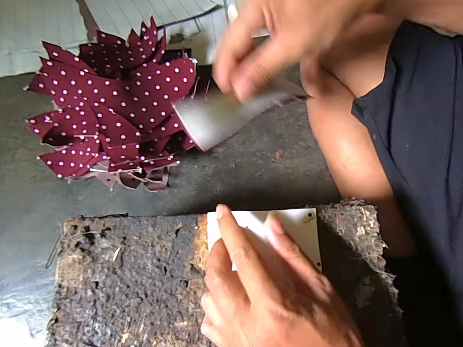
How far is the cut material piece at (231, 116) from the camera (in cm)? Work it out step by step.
Edge pixels: (188, 135), (290, 81)
Physical size ≈ 10.9 cm
Size in the image = √((290 − 188)² + (135 − 81)²) = 115 px
Focal length ≈ 290 px
Distance from the camera = focal length × physical size / size in the image = 290 × 10.9 / 115 = 27.5 cm
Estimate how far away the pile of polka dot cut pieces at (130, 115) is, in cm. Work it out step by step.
Edge pixels: (25, 88), (210, 86)
Physical size ≈ 28.1 cm
Size in the image = √((210 − 25)² + (88 − 86)²) = 185 px
Distance from the camera = focal length × physical size / size in the image = 290 × 28.1 / 185 = 44.0 cm
